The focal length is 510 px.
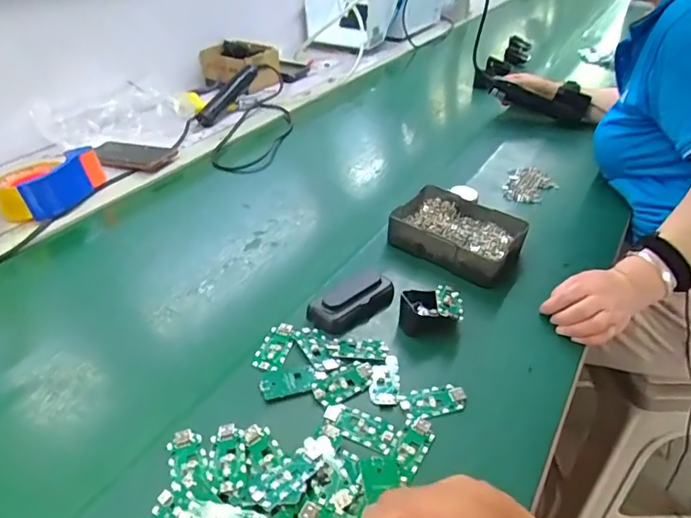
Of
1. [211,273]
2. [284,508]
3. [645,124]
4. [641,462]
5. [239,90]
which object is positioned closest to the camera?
[284,508]

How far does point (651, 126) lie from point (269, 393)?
66.5cm

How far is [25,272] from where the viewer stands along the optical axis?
0.73 m

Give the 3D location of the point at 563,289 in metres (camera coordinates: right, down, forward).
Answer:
(0.250, 0.034, 0.580)

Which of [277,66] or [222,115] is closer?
[222,115]

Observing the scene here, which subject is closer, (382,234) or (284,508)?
(284,508)

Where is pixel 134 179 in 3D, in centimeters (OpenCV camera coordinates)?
(-36.2, -13.7, 86.9)

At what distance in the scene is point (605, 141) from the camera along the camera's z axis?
0.84 meters

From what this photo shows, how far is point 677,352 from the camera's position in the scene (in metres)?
0.78

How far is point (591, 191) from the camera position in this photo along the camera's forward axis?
33.84 inches

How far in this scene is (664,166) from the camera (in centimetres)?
75.7

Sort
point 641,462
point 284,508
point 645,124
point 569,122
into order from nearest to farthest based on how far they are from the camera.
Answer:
point 284,508
point 645,124
point 641,462
point 569,122

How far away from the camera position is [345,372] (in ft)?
1.67

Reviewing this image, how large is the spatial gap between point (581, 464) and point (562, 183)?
2.171 feet

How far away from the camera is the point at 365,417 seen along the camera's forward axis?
475 mm

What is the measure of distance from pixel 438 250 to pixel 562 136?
554mm

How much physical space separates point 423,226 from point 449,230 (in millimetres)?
36

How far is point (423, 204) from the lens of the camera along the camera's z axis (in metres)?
0.74

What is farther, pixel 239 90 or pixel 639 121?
pixel 239 90

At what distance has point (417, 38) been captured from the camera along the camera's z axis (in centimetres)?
205.9

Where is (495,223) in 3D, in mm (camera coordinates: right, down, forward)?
(208, -49, 699)

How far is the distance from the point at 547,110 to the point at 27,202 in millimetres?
969

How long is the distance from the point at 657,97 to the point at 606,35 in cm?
125.8
